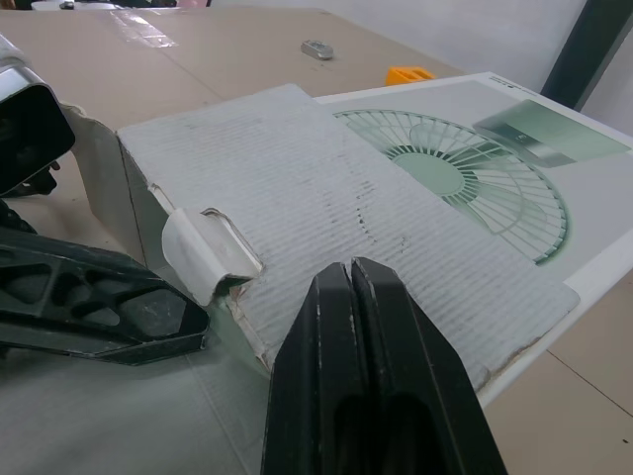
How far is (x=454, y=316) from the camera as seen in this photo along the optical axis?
101 mm

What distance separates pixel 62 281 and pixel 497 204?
0.142m

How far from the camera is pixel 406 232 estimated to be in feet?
0.400

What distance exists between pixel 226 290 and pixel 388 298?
4.4cm

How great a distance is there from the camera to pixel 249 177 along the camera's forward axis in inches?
5.12

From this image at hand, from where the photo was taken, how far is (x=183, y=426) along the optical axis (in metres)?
0.149

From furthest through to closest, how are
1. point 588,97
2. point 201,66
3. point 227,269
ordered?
point 588,97 → point 201,66 → point 227,269

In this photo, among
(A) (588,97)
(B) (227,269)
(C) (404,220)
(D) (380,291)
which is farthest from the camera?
(A) (588,97)

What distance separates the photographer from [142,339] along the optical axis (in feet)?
0.336

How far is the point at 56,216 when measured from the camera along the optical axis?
0.226 m

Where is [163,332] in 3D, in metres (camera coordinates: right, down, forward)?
(-0.042, 0.025, 0.106)

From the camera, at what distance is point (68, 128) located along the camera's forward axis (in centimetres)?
15.2

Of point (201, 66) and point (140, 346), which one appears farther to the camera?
point (201, 66)

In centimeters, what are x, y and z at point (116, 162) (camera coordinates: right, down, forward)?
(-8.3, -3.2, 15.7)

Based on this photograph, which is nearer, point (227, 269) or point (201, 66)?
point (227, 269)

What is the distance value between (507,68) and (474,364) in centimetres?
68.0

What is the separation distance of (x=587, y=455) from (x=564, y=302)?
9.6 cm

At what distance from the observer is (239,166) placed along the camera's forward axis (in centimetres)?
13.4

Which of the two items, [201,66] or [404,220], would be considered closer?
[404,220]

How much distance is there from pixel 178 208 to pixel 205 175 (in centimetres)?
1.8

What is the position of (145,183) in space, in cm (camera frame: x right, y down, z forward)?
(-5.6, -1.9, 12.5)

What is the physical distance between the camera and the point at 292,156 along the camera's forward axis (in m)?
0.143
